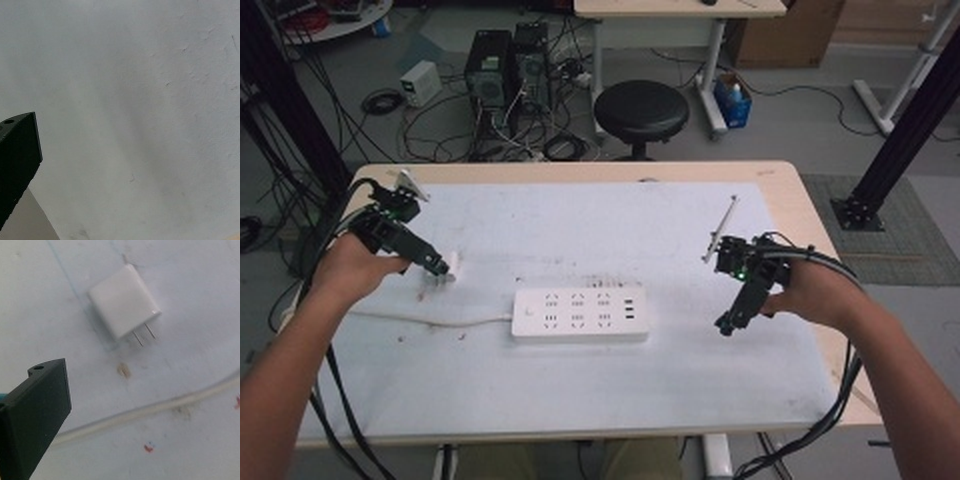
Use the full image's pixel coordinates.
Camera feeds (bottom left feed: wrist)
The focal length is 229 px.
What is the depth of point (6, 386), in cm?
22.6
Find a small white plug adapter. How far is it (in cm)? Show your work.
Position in the image: (123, 302)
Edges: (106, 279), (139, 325)
Apparent size = √((139 − 106)² + (325 − 279)²) = 57 px
Real size ≈ 4.8 cm
Depth = focal length × real size ÷ apparent size = 229 × 4.8 ÷ 57 = 19.3 cm
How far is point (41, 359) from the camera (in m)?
0.22
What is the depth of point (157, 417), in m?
0.22
